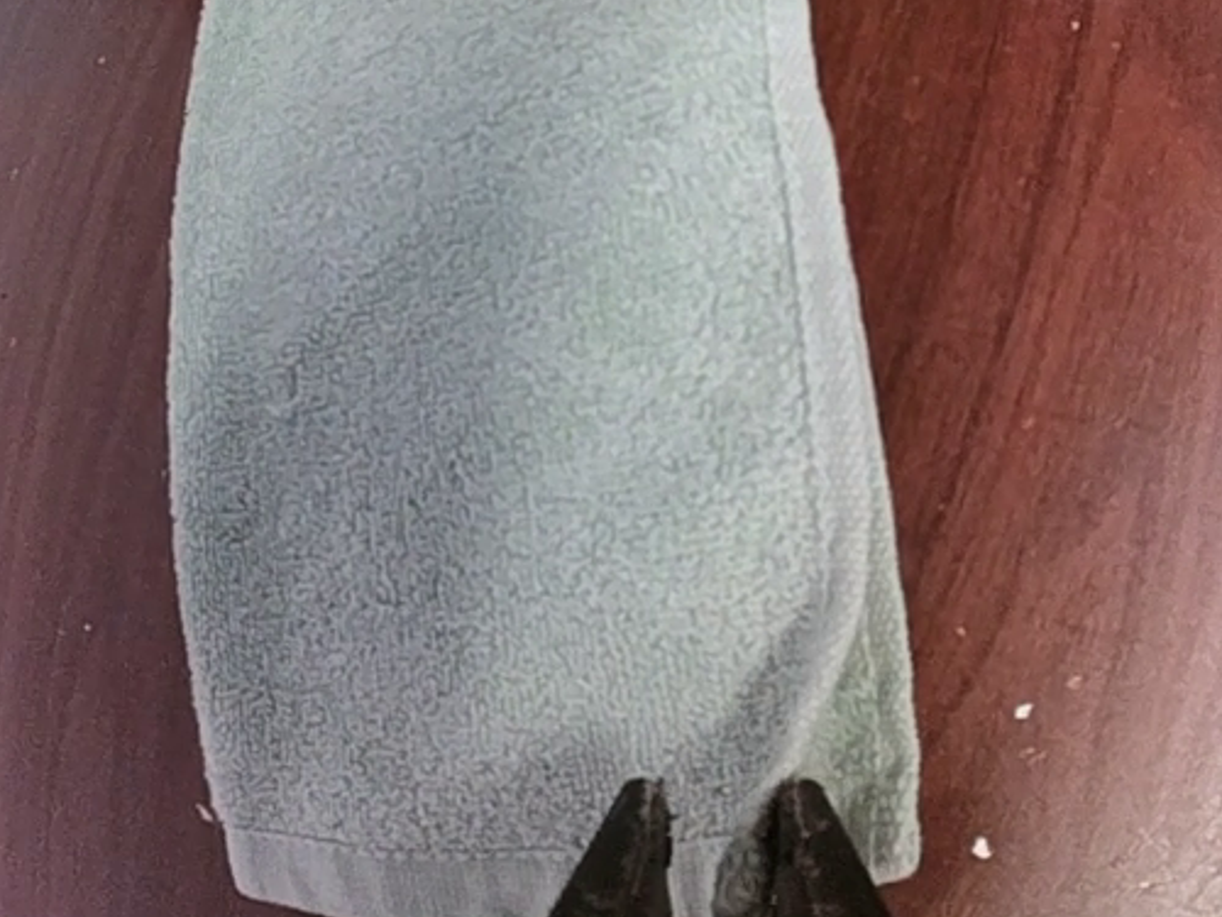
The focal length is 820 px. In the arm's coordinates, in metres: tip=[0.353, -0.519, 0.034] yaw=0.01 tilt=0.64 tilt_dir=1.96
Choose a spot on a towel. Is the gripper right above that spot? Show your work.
Towel: pixel (534, 536)
Spot straight below the gripper: (741, 790)
Offset right in the image ~ -0.031 m
Offset up in the image ~ 0.035 m
Image right, in the arm's axes = (cos(yaw), sin(yaw)) = (cos(0.01), sin(0.01)) = (1.000, 0.010)
Image up, in the arm's axes = (-sin(yaw), cos(yaw)) = (-0.010, 1.000)
Move = offset right * image right + offset up * image up = -0.031 * (1.000, 0.010) + 0.035 * (-0.010, 1.000) = (-0.031, 0.035) m
Goal = tip + move = (0.353, -0.519) + (-0.031, 0.035) = (0.322, -0.484) m
Length of the move = sqrt((-0.031)**2 + 0.035**2) = 0.047 m
Lined up (within 0.02 m)? 0.047 >= 0.02, so no
